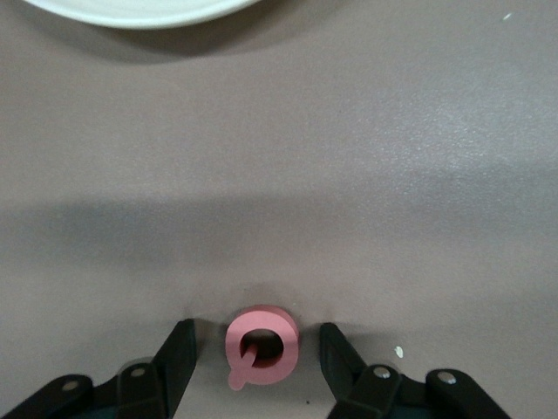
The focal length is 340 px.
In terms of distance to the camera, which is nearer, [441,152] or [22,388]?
[441,152]

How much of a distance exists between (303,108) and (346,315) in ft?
0.299

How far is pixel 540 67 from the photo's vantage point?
0.444ft

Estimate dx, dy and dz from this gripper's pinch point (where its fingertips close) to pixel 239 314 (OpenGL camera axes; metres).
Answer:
(-0.008, 0.014, 0.015)

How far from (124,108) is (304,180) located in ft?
0.280

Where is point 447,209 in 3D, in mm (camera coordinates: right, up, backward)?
(70, 1, -142)

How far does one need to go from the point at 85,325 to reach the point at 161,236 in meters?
0.057

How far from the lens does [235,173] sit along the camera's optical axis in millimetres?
147

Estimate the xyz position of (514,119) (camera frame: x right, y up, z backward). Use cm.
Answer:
(9.6, 3.8, -13.7)

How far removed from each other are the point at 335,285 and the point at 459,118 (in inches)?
3.43

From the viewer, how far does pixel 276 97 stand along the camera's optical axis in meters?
0.143

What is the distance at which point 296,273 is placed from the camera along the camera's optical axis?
148mm

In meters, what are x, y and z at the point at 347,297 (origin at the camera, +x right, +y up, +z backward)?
(0.029, -0.038, -0.147)

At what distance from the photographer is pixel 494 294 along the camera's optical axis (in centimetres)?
14.3

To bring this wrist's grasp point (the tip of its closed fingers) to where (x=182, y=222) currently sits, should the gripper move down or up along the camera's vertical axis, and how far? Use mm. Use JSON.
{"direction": "up", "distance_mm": 55}

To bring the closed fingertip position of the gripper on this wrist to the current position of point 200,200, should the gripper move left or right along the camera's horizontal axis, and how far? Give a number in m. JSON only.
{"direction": "left", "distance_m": 0.024}

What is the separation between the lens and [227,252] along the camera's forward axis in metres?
0.149

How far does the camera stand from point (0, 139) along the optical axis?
0.499ft

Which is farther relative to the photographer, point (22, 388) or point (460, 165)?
point (22, 388)

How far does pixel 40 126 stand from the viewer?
0.494 feet

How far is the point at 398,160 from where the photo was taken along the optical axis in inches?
5.58

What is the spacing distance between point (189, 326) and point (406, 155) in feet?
0.391

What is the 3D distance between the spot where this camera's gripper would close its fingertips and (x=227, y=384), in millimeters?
26
